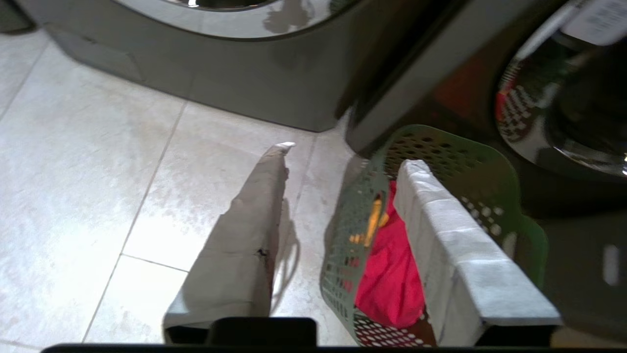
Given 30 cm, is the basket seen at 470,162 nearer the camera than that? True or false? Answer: False
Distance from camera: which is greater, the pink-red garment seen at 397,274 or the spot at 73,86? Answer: The spot at 73,86
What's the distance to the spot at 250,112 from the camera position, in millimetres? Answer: Around 771 mm
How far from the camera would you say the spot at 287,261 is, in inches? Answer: Around 30 in
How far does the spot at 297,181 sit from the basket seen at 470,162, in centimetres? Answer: Around 39 cm
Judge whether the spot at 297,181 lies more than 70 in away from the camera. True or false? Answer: False
